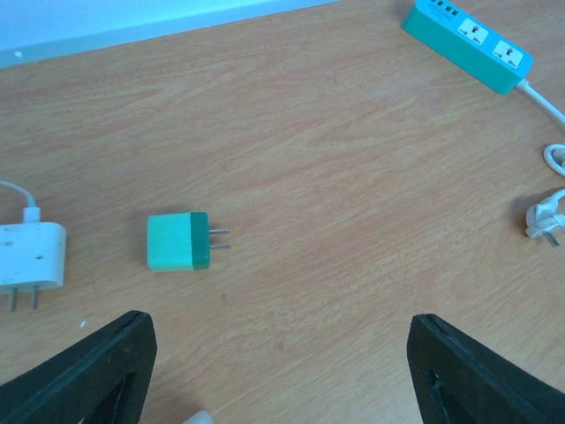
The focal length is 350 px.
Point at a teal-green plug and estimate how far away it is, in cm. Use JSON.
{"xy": [179, 246], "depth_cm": 25.2}
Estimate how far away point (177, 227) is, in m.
0.257
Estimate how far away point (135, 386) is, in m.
0.085
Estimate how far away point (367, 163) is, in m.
0.347
